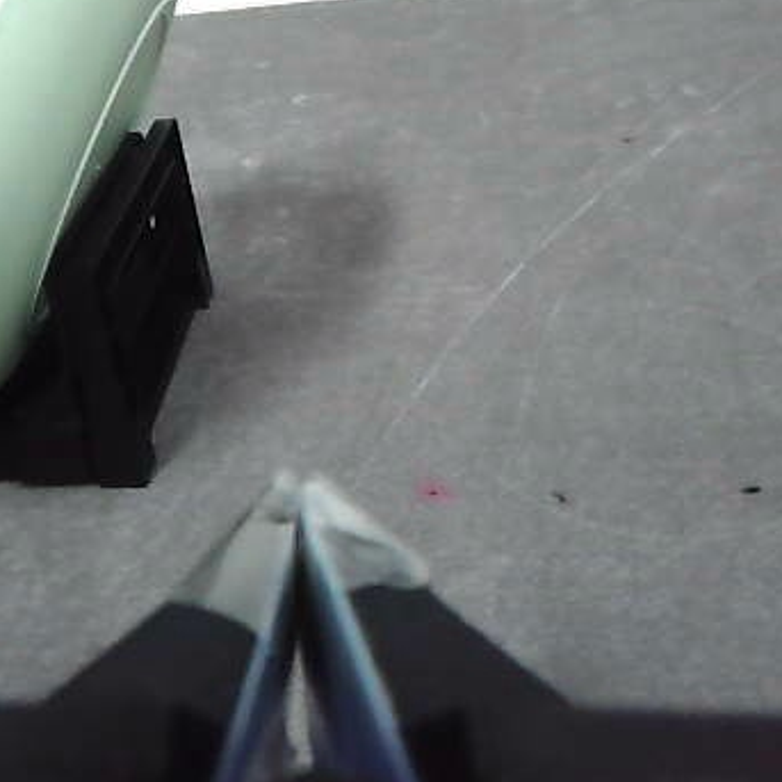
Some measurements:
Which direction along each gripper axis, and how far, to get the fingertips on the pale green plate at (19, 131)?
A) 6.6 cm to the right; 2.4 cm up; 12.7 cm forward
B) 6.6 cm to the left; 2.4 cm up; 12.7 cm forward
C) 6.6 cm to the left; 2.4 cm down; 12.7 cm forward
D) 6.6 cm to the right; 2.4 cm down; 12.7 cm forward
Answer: B
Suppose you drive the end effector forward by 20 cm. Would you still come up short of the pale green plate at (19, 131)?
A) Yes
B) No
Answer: B
